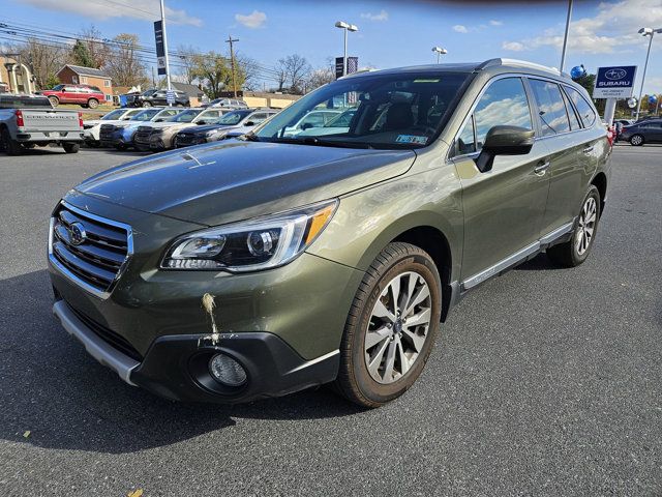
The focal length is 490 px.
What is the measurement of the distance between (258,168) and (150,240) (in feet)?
2.52

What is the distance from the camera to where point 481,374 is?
2.96 metres

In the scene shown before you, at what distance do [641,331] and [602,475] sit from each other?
5.89 feet

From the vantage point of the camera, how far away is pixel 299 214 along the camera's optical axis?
2094mm

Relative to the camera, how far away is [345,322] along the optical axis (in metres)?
2.25

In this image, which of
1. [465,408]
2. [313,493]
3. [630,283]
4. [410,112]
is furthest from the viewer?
[630,283]

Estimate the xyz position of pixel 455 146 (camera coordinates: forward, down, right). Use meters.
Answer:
(2.88, -0.60, 0.73)

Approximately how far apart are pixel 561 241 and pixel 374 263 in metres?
2.73

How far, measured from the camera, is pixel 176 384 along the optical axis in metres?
2.09

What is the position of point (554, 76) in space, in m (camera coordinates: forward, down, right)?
(4.30, -1.51, 1.96)

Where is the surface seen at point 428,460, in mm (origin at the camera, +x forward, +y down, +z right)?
(2234, 963, 445)

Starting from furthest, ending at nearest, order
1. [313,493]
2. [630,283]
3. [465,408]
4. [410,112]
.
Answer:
[630,283] → [410,112] → [465,408] → [313,493]

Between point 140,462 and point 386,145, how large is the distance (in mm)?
2121

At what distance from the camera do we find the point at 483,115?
316 cm

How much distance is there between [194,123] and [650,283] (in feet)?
51.1

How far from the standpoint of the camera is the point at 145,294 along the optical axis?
2023 millimetres

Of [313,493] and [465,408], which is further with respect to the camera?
[465,408]

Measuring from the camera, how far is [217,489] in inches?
81.2

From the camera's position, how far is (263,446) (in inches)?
91.4

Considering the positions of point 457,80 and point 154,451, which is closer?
point 154,451

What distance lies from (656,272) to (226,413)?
448cm

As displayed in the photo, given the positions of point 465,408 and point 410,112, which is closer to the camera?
point 465,408

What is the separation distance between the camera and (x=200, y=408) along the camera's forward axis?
2.59 meters
